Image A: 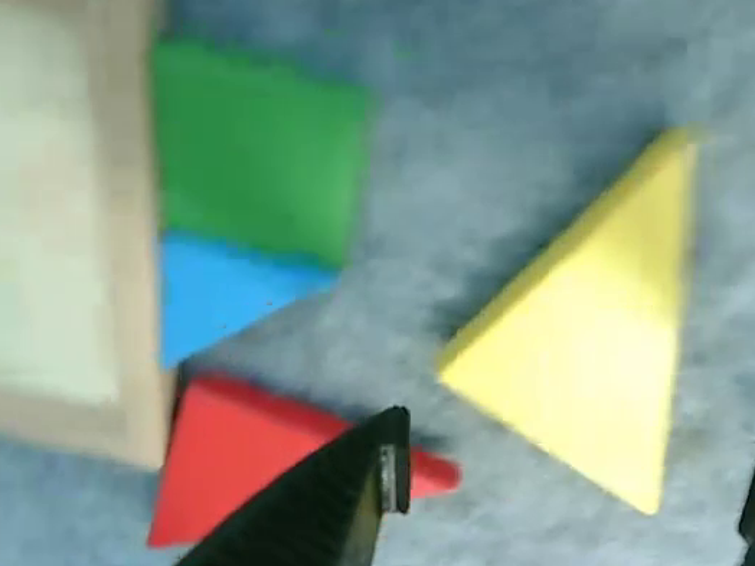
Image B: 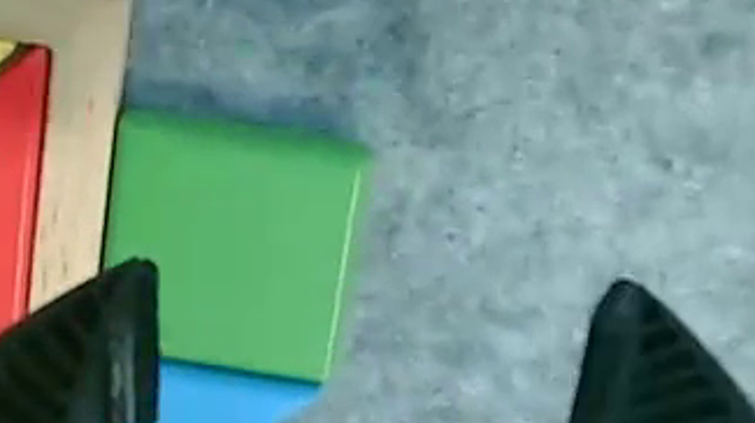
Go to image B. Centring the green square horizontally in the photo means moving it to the right.
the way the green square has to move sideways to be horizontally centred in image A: right.
